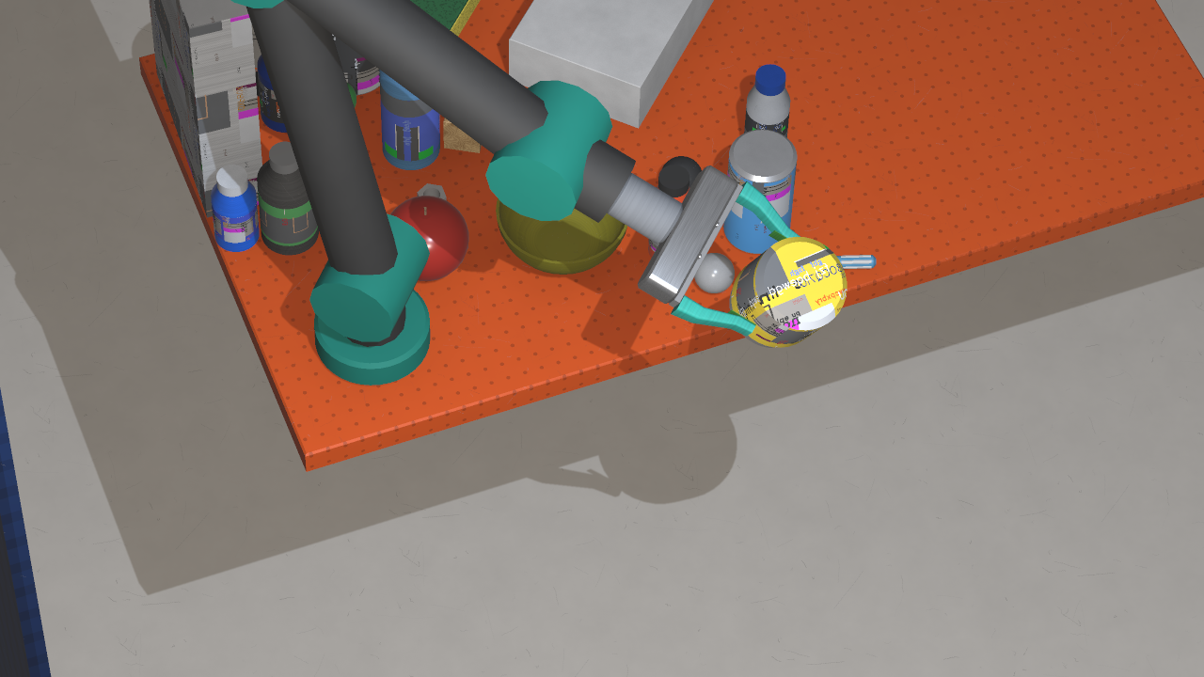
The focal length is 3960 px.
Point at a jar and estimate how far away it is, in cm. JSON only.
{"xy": [789, 291], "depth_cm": 348.1}
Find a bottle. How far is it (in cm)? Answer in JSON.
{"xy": [284, 204], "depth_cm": 382.9}
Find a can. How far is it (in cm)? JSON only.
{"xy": [770, 176], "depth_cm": 381.1}
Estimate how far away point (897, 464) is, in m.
4.720
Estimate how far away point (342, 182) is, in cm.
360.5
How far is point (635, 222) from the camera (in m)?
3.503
